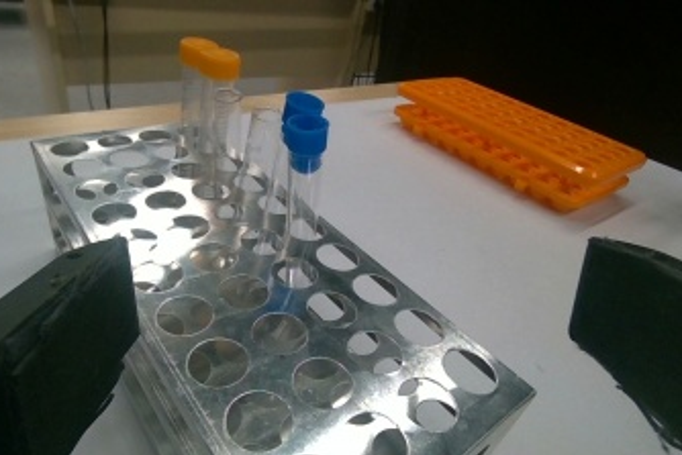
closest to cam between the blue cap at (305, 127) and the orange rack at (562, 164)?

the blue cap

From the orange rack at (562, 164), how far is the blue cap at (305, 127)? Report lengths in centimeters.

~32.1 centimeters

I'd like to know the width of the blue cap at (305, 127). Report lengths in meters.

~0.015 meters

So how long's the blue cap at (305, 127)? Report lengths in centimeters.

~2.2 centimeters

